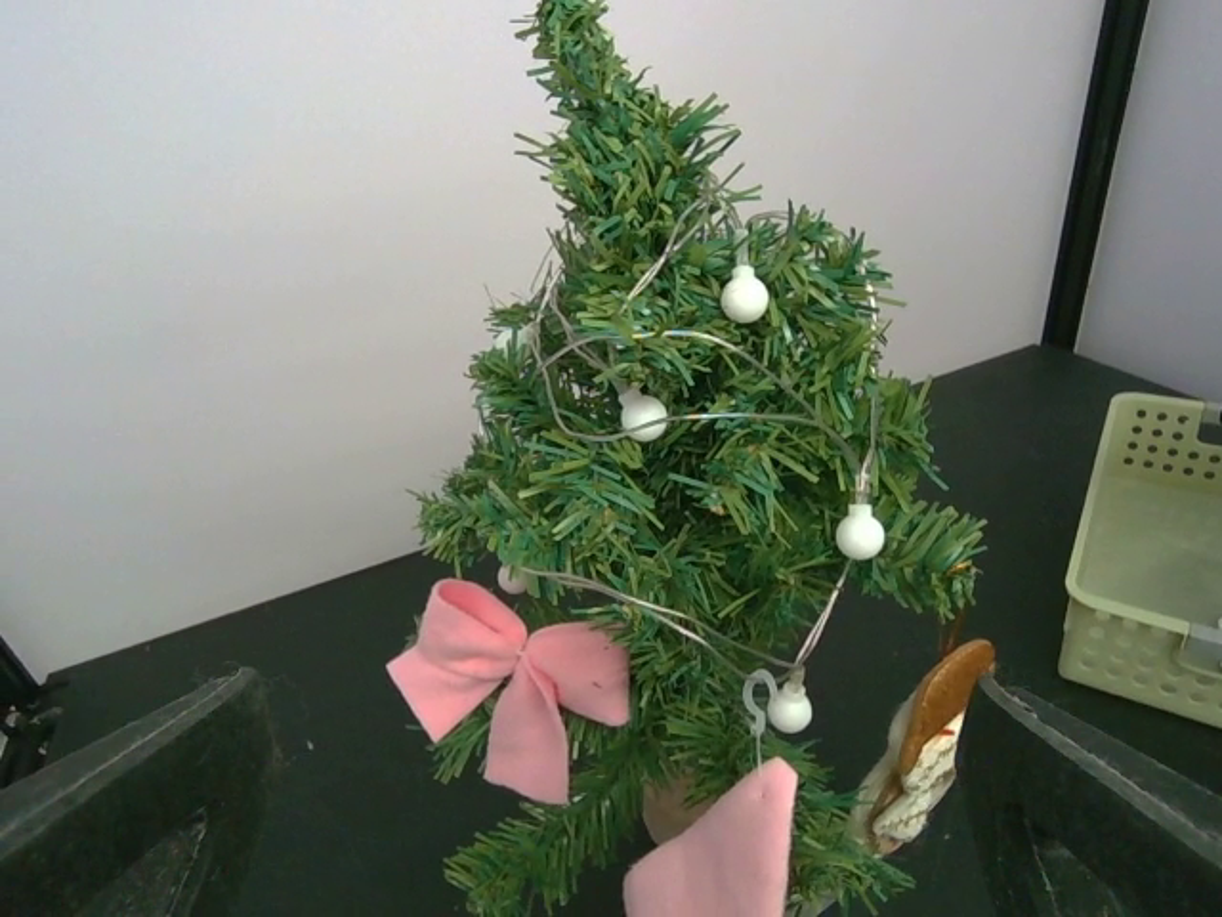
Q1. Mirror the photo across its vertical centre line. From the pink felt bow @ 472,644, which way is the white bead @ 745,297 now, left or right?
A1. left

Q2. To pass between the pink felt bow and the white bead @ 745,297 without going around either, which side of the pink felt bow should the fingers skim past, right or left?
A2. right

